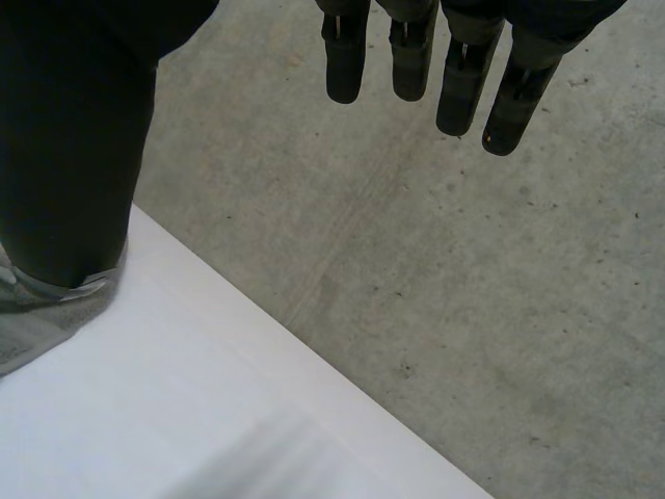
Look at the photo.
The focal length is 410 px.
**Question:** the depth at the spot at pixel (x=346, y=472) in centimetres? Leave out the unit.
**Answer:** 45.8

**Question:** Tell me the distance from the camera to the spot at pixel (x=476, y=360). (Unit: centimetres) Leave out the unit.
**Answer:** 61.6

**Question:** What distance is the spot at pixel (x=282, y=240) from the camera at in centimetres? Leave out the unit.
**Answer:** 73.9

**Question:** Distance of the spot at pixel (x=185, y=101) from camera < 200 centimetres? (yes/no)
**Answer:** yes

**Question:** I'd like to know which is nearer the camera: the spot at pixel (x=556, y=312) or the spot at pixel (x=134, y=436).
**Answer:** spot at pixel (x=134, y=436)

